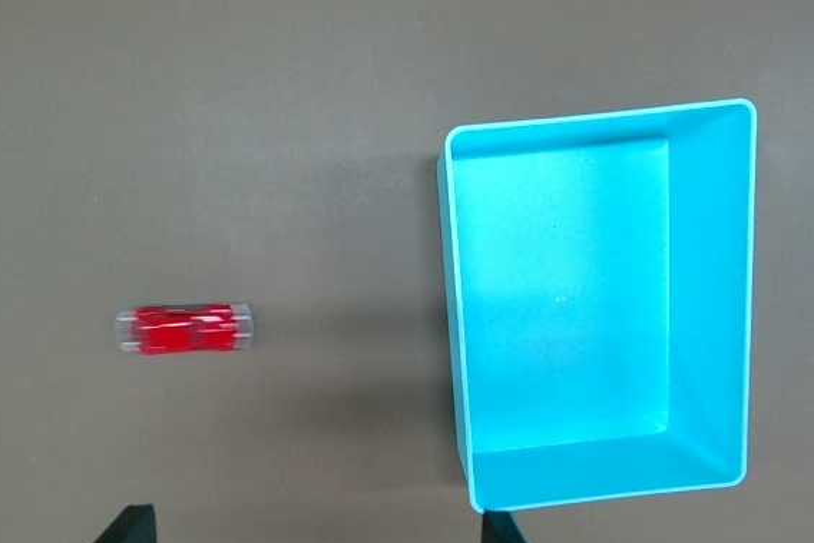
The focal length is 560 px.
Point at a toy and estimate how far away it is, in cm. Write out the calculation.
Position in the image: (182, 333)
Endpoints: (116, 332), (252, 326)
Size in the image = √((252 − 116)² + (332 − 326)²) = 136 px
Physical size ≈ 13.4 cm
Depth = focal length × physical size / size in the image = 560 × 13.4 / 136 = 55.2 cm
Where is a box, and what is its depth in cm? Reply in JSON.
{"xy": [708, 291], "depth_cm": 49.7}
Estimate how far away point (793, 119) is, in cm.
52.3
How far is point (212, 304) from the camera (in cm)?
53.9
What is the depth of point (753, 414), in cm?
57.1
